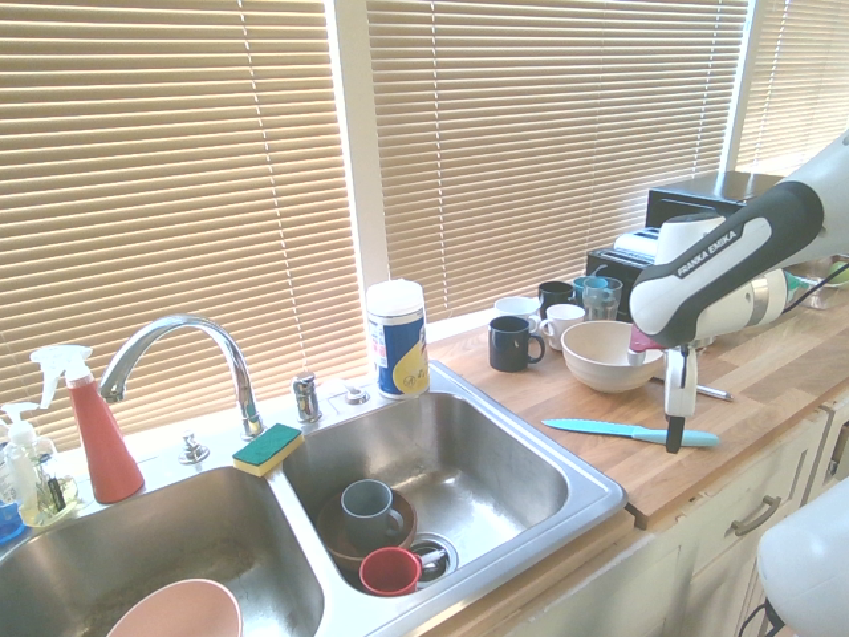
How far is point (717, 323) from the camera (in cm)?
59.2
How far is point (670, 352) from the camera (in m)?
0.716
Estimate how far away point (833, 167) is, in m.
0.424
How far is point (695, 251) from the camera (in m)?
0.535
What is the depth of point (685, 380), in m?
0.677
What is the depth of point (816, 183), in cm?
43.2
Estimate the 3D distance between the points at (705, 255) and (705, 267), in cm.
1.2
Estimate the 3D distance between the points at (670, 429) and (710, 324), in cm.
23.3
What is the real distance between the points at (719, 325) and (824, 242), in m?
0.174
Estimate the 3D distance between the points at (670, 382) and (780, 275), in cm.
18.3
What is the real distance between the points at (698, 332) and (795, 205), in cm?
19.2
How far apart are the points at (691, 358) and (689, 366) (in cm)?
1.8
